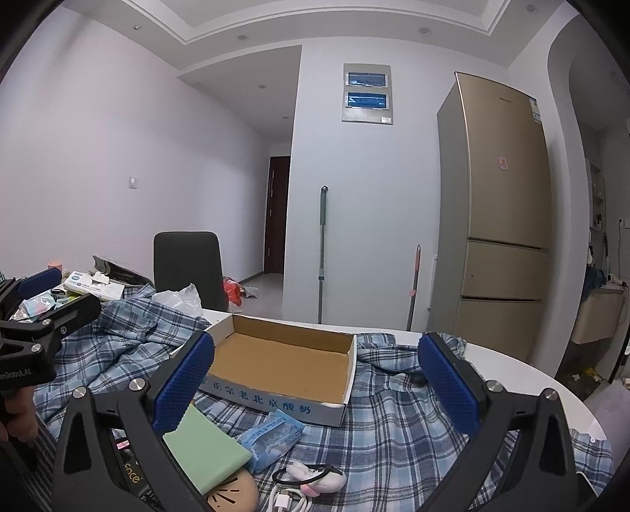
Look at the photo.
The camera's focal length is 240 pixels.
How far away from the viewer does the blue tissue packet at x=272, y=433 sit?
approx. 18.8 cm
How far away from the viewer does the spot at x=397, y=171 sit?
approx. 133.0 cm
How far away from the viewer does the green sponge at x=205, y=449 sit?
approx. 14.9 cm
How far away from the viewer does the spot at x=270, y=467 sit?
approx. 16.8 cm
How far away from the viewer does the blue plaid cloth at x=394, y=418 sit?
approx. 23.3 cm
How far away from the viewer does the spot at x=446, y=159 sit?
approx. 111.7 cm
